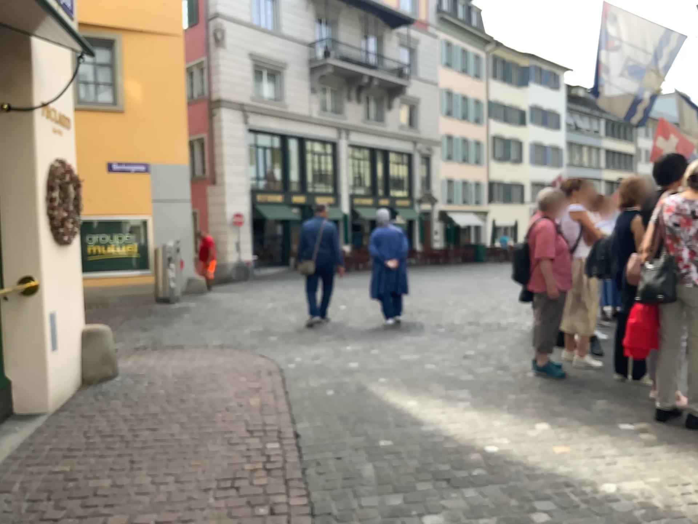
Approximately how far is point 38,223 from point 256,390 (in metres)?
2.11

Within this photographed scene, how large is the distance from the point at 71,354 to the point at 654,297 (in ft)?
14.1

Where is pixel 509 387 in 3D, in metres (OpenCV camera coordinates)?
(1.30, 0.97, 4.57)

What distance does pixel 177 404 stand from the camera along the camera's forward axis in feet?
14.9

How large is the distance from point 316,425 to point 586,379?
2256 mm

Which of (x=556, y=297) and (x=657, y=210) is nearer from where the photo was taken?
(x=657, y=210)

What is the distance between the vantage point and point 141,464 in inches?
134

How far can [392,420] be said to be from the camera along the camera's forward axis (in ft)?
13.0

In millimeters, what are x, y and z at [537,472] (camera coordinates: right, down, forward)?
(998, 1079, 3025)

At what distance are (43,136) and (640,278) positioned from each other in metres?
4.25

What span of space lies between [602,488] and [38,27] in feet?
13.6

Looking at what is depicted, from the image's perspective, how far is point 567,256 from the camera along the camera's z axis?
4801 millimetres

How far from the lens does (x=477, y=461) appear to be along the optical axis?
3.21m

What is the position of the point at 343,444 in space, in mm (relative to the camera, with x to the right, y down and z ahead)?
(2, 1116, 3596)

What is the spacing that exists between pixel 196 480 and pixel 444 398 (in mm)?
1966

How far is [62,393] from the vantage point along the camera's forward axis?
4531mm

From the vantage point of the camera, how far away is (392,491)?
2936 mm

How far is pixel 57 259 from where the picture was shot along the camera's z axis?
177 inches

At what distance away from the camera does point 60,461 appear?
136 inches
